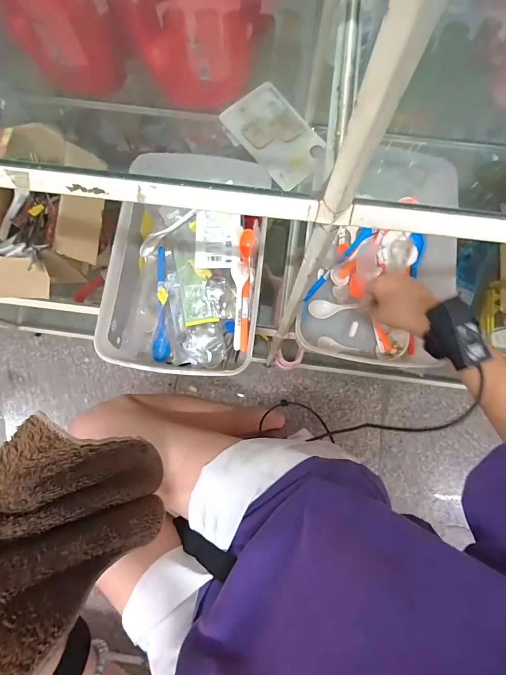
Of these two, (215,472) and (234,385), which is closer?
(215,472)

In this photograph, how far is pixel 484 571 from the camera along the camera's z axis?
197 mm

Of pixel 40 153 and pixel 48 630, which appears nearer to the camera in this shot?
pixel 48 630

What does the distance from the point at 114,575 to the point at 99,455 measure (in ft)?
0.814

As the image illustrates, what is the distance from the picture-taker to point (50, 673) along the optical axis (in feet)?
0.821

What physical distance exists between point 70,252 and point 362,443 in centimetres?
83.6

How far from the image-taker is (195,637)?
1.116 feet

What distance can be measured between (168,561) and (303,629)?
258 millimetres

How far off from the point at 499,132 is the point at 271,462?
1.029 metres

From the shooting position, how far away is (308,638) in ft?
0.793

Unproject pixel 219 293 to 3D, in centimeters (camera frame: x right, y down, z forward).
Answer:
(-5.1, -6.8, 50.4)

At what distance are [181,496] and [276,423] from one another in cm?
33.6

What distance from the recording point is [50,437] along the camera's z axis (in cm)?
25.6

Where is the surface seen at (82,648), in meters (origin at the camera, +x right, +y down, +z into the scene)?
(-0.138, 0.251, 0.266)

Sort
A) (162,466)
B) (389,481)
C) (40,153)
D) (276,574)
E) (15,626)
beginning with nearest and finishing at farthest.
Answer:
1. (15,626)
2. (276,574)
3. (162,466)
4. (40,153)
5. (389,481)

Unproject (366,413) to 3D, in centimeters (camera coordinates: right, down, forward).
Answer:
(32.2, 21.5, 93.4)

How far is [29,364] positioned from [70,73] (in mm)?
735

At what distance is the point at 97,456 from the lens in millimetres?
349

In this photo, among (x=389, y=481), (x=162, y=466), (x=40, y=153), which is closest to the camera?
(x=162, y=466)

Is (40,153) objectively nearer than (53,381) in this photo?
Yes

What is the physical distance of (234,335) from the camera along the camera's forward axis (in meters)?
0.495

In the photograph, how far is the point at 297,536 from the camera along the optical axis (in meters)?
0.357

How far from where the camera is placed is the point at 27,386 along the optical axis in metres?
0.948
